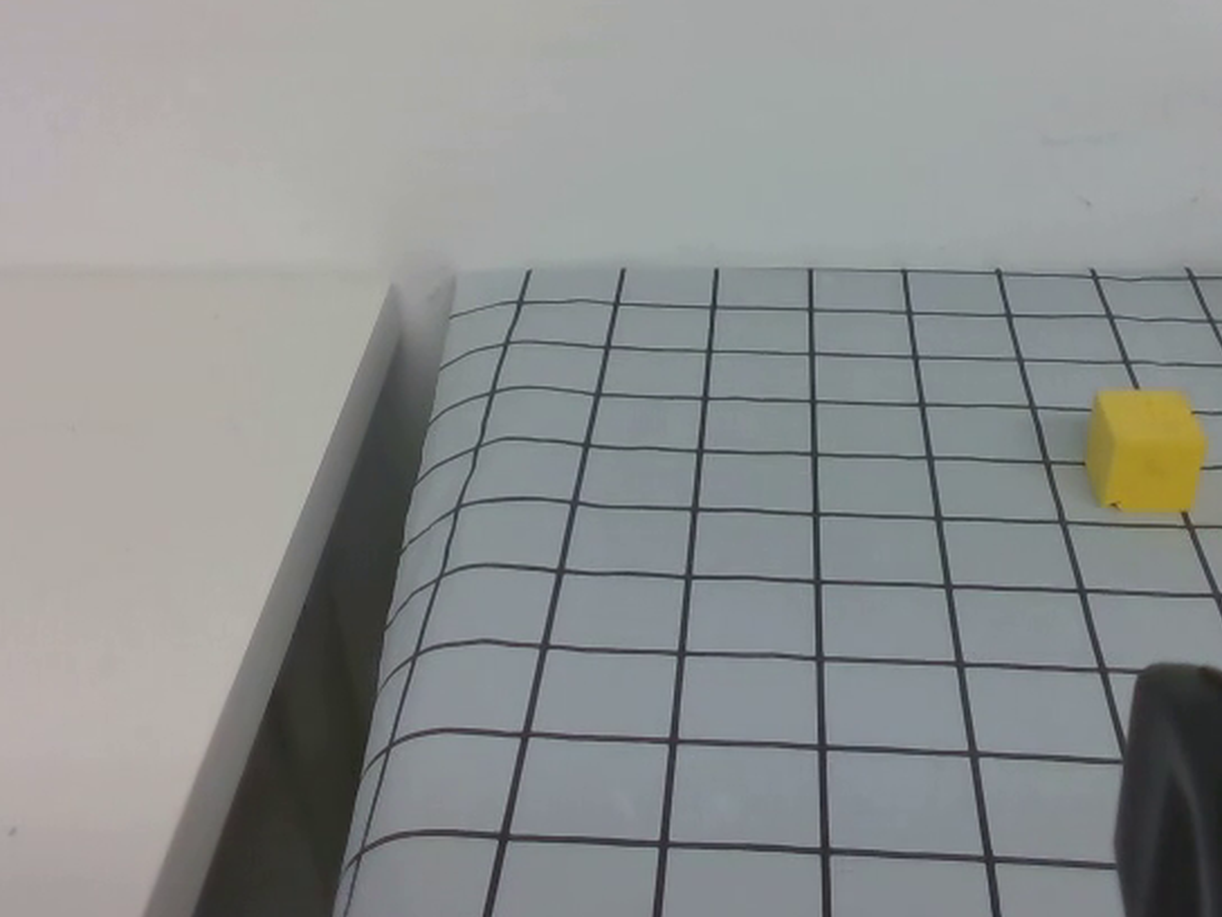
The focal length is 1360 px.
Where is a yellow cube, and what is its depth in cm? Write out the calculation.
Position in the image: (1146, 439)
Endpoints: (1145, 392), (1145, 511)
Span in pixels = 511 - 392 = 119 px
Real span ≈ 4.5 cm
Depth = focal length * real span / span in pixels = 1360 * 4.5 / 119 = 51.4 cm
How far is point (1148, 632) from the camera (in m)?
0.465
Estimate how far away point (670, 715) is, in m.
0.435
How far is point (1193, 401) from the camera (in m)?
0.577
